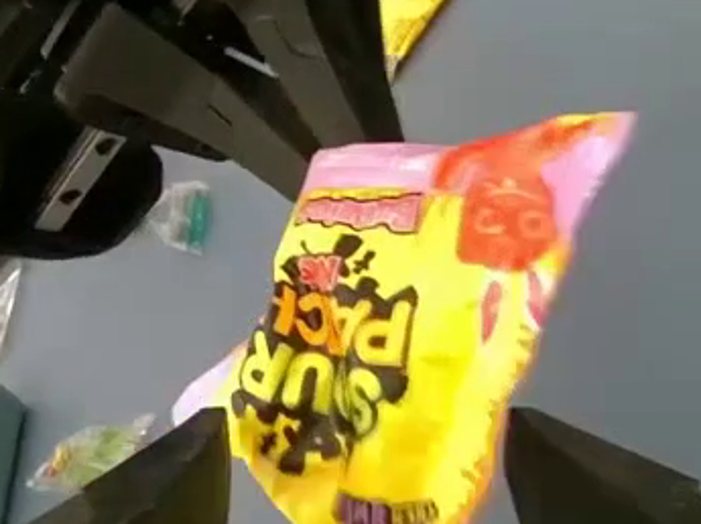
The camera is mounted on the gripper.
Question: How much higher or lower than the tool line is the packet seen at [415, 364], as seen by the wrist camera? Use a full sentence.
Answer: The TCP, moving up or down in the tool frame to center on the packet seen at [415, 364], needs to go 0.02 metres up.

